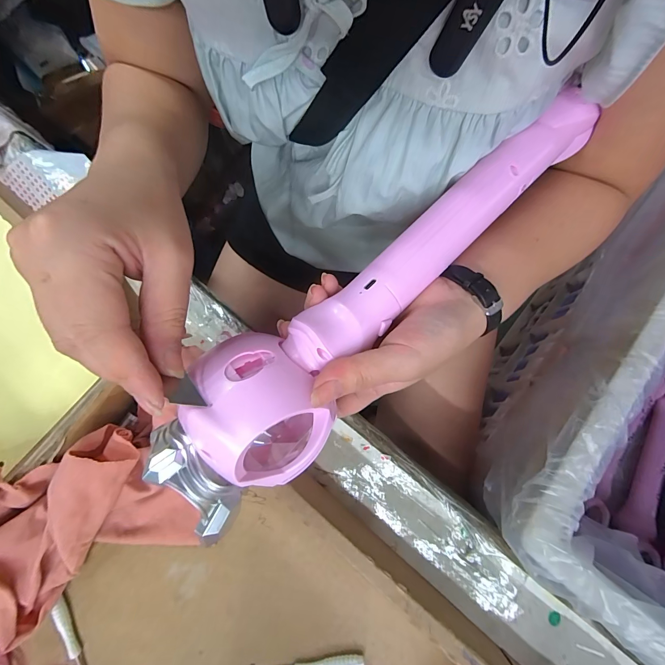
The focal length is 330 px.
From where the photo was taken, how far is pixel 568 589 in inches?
9.11

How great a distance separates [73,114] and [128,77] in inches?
24.35

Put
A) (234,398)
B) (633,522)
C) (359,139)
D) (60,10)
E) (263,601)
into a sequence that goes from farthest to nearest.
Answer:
(60,10), (633,522), (263,601), (359,139), (234,398)

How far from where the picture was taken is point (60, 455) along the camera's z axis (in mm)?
244

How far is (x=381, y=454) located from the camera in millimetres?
282

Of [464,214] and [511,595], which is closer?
[464,214]

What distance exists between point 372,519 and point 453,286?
0.646 ft

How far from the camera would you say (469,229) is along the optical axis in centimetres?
21.6

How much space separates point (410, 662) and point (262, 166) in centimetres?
49.4

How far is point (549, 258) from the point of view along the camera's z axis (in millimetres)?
239

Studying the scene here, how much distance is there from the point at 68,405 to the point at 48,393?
0.90 inches

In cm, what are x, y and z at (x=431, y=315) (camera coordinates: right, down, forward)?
(6.0, -1.1, 19.8)

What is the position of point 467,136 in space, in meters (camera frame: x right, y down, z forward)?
(0.085, -0.124, 0.204)

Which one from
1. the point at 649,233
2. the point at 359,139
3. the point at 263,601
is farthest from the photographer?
the point at 649,233

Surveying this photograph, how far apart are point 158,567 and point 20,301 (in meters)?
0.280

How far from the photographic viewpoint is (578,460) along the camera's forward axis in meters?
0.247

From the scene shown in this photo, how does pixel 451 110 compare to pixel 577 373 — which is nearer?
pixel 451 110

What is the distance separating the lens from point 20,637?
0.245 metres

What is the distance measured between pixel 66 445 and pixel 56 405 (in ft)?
0.243

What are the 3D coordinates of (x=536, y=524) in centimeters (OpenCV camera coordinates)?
(14.7, 13.8, 24.0)

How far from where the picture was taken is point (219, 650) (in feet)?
0.836

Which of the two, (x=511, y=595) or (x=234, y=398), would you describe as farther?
(x=511, y=595)

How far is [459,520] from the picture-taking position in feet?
0.877
